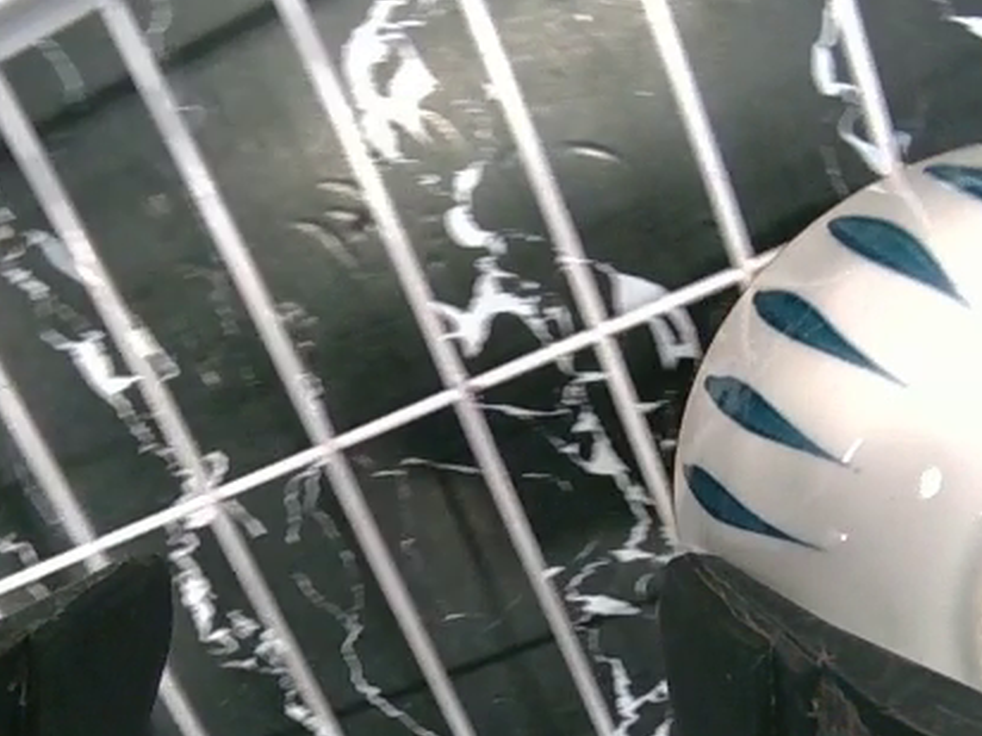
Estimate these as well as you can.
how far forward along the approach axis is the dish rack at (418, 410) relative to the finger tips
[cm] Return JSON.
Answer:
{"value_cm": 6.4}
